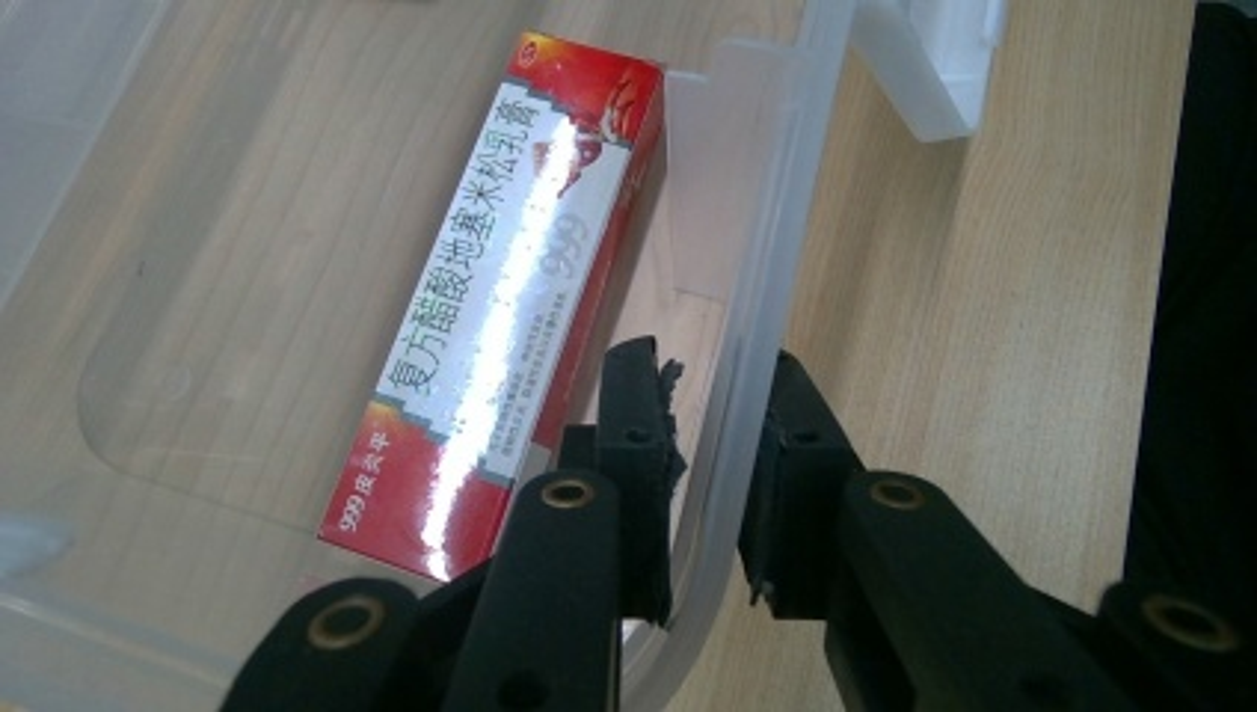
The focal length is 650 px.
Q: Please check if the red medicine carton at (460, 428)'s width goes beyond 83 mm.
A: Nope
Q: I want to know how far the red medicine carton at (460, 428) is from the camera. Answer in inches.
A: 5.9 in
